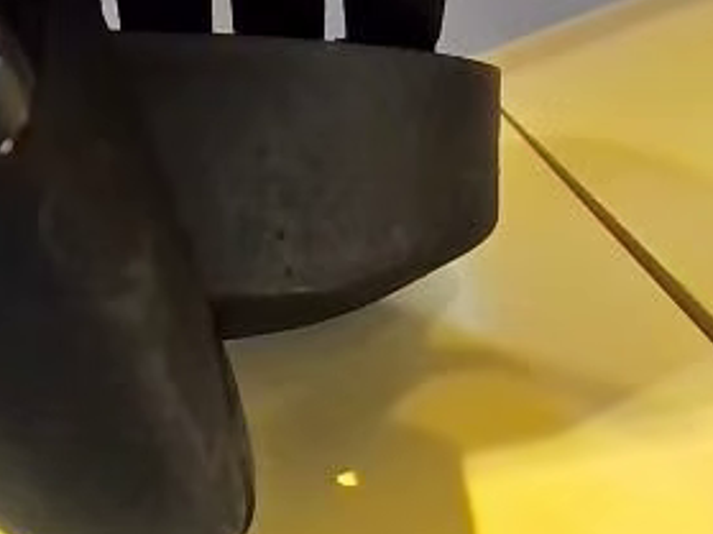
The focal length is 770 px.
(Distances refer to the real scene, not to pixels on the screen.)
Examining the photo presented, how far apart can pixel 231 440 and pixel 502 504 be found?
0.060m

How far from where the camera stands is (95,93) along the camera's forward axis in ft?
0.195

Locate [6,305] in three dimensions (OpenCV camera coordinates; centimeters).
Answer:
(-2.8, 0.3, 5.8)

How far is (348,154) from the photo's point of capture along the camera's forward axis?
3.63 inches

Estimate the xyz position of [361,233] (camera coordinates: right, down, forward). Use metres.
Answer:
(0.000, -0.004, 0.096)

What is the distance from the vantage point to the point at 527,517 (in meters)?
0.124

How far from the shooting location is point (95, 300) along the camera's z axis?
63mm

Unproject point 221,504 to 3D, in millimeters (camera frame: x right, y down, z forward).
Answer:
(-14, 24, 81)

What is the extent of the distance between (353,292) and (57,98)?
5.2 cm

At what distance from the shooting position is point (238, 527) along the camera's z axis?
0.086 meters

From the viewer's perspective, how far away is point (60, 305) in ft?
0.198

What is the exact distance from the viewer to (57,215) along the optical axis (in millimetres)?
57

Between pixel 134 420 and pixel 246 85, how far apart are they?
0.036 m

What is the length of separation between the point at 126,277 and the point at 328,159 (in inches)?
1.30

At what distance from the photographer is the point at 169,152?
0.077 metres

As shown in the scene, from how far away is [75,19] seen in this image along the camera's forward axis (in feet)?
0.187

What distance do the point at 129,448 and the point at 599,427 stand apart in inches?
3.55
